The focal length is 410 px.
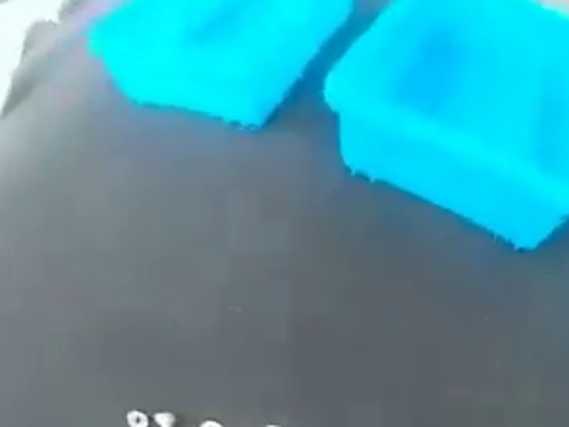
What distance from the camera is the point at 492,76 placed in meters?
0.238

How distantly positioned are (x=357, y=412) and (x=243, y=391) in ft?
0.154

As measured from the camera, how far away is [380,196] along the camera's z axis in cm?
19.8

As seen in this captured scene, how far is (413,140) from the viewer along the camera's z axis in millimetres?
160

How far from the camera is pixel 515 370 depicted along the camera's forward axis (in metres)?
0.145

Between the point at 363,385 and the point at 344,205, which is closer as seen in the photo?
the point at 363,385

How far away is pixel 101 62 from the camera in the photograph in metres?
0.294

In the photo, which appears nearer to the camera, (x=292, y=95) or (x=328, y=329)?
(x=328, y=329)

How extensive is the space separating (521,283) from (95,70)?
0.324 m

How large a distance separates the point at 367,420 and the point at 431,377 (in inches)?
1.24

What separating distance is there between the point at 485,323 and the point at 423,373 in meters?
0.036

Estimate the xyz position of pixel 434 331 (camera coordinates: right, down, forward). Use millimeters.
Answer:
(64, 48, 159)

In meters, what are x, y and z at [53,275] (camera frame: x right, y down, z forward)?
(-0.125, 0.030, 0.193)

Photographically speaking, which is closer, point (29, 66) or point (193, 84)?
point (193, 84)

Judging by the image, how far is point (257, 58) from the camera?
195mm

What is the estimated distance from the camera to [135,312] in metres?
0.177

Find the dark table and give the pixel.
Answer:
(413,370)

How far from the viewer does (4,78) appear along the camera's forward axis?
0.270 metres
